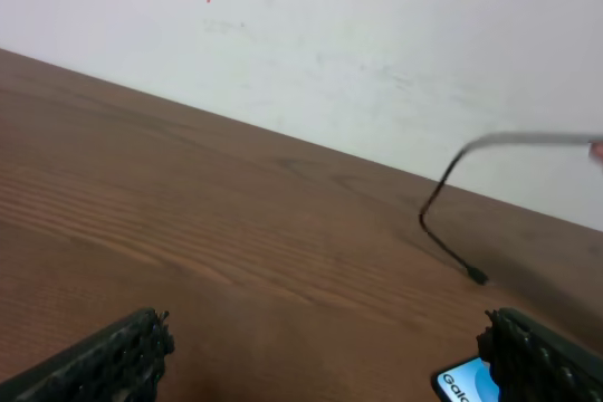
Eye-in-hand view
To reach the phone at [462, 384], the hand has to go right.
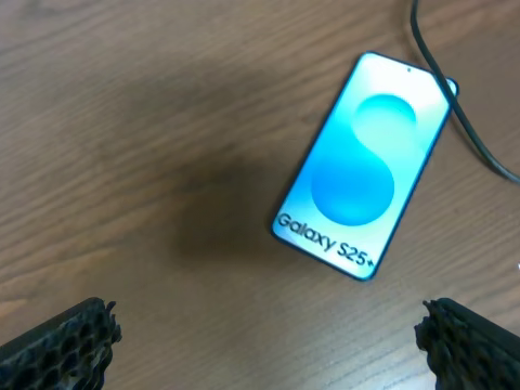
To reach the Galaxy phone at [340, 212], the hand has to go right.
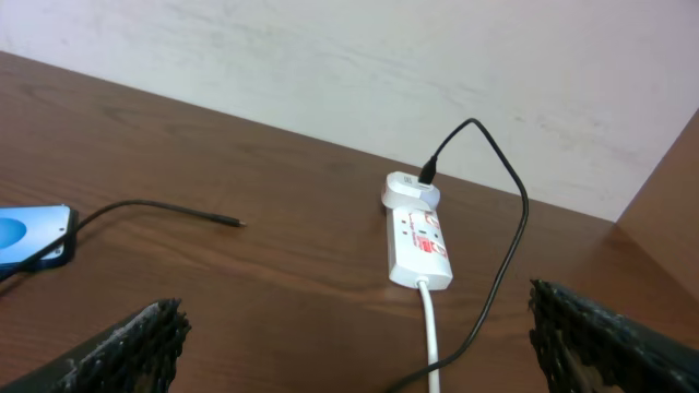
To reach the phone at [33, 224], the hand has to go left.
